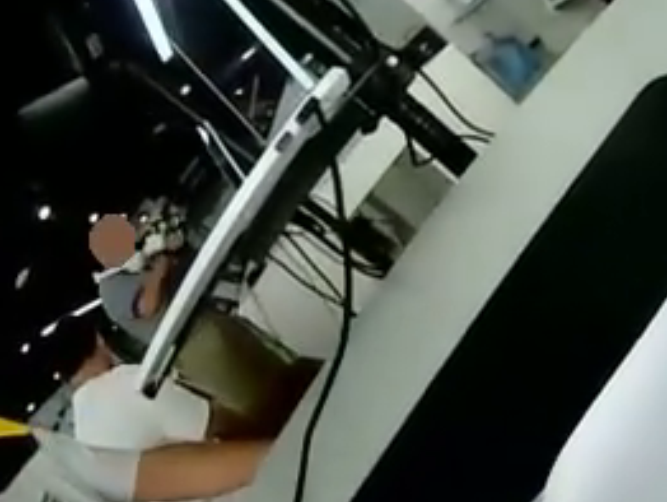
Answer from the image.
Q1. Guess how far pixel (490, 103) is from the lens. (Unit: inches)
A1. Maybe 69.1 in.

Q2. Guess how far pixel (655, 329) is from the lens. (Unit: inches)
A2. Maybe 4.8 in.

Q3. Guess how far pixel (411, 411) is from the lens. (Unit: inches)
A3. Maybe 8.7 in.

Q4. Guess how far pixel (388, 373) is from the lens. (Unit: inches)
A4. Maybe 10.7 in.

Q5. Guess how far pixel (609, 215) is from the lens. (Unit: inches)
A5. Maybe 7.1 in.

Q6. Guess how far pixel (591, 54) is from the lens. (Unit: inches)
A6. Maybe 13.7 in.

